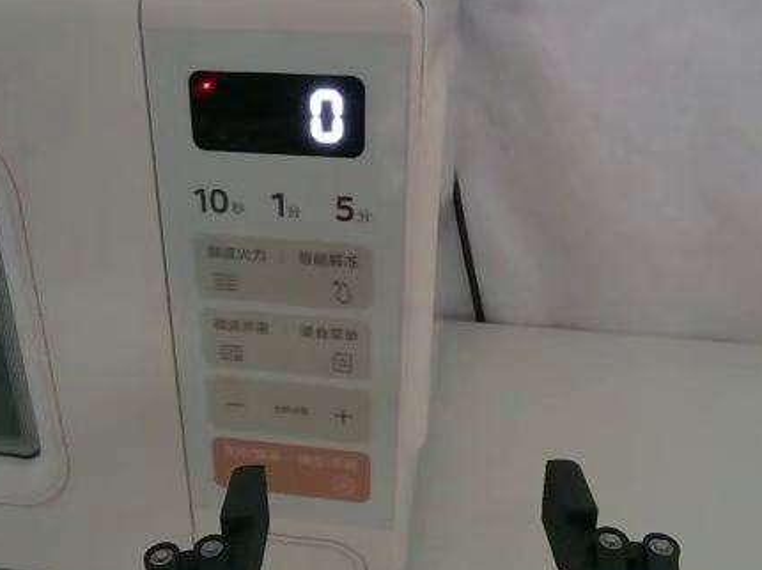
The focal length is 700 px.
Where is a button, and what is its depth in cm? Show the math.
Location: (307, 471)
Opposite edges: (213, 459), (369, 479)
Size in pixels = sqrt((369 - 213)^2 + (479 - 459)^2) = 157 px
Actual size ≈ 5.8 cm
Distance from the camera = focal length * actual size / size in pixels = 700 * 5.8 / 157 = 25.9 cm
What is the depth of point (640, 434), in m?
0.418
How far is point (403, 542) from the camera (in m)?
0.268
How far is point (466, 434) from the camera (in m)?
0.415
